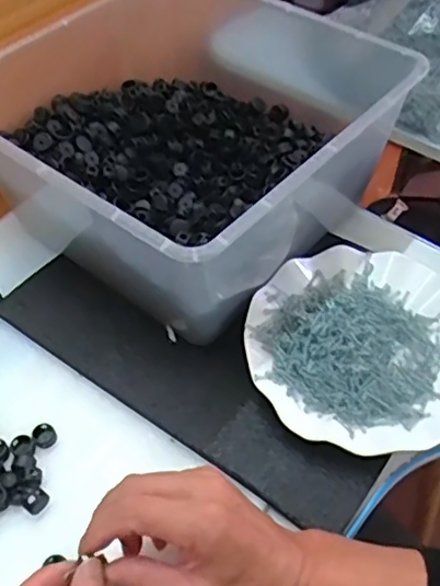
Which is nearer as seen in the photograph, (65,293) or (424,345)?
(424,345)

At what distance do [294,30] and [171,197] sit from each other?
203 mm

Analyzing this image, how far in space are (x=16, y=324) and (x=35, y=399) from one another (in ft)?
0.26

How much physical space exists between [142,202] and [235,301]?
13.3cm

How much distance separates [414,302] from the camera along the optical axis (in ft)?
1.76

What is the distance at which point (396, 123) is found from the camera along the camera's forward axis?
614 mm

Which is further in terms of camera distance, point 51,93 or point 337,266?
point 51,93

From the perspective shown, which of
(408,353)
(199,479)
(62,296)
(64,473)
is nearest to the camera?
(199,479)

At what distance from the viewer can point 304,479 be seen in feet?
1.49

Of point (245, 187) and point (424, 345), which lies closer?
point (424, 345)

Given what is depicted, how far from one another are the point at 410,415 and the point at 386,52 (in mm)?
313

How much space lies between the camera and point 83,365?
52.5 cm

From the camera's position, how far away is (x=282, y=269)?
54.6 cm

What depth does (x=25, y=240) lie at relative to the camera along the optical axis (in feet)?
1.99

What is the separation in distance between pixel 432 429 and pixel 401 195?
1280 millimetres

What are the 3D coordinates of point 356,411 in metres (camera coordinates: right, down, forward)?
(0.100, 0.087, 0.468)

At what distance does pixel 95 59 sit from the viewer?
644 millimetres

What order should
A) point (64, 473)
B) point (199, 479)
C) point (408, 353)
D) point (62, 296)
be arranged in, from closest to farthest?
point (199, 479), point (64, 473), point (408, 353), point (62, 296)

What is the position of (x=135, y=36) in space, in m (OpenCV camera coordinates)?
(-0.086, -0.260, 0.660)

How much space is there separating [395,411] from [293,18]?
378 millimetres

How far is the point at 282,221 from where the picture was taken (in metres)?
0.58

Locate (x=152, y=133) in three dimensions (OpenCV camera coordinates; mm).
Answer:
(-66, -156, 634)

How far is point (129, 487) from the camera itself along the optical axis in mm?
376
